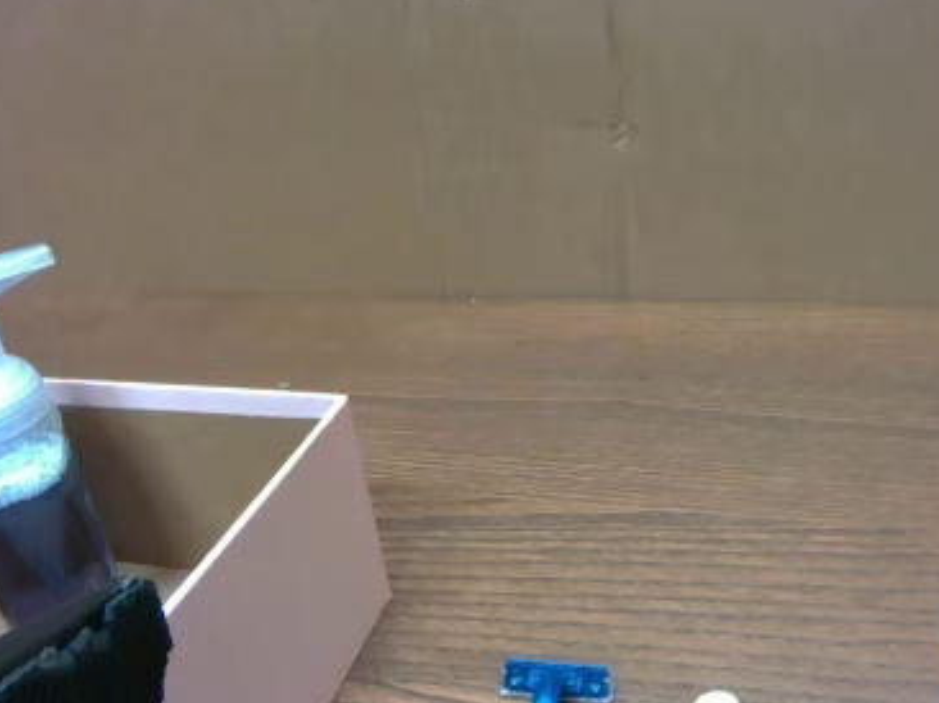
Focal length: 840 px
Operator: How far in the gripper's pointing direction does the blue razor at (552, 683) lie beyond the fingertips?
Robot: 15.2 centimetres
